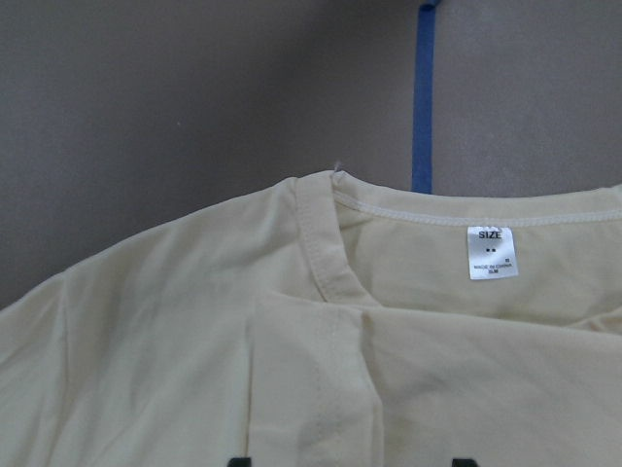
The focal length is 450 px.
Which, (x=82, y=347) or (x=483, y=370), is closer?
(x=483, y=370)

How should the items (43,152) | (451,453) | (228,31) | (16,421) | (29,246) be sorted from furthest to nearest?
1. (228,31)
2. (43,152)
3. (29,246)
4. (16,421)
5. (451,453)

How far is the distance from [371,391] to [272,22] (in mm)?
224

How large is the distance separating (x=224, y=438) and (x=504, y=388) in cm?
11.8

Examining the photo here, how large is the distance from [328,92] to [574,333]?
173mm

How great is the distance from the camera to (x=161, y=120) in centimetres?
26.0

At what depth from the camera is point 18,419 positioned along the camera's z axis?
0.201 meters

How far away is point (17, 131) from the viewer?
26.8 cm

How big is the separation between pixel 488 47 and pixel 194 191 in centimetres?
18.4

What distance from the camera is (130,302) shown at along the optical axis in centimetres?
21.9

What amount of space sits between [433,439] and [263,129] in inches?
6.85

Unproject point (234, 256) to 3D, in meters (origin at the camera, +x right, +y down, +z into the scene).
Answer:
(-0.038, 0.012, 0.222)

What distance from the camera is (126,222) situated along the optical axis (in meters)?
0.237

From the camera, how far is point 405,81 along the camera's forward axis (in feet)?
0.831

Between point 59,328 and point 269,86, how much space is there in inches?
6.68

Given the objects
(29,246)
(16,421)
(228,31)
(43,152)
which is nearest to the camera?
(16,421)

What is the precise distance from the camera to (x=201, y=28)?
0.285 m

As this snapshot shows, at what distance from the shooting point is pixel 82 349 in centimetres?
21.2

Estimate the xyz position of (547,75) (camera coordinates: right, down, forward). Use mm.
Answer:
(129, -86, 246)

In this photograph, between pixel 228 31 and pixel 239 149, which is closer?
pixel 239 149

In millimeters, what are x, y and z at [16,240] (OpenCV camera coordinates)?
(-158, 5, 239)

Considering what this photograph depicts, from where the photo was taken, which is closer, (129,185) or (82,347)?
(82,347)

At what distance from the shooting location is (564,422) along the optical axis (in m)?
0.179
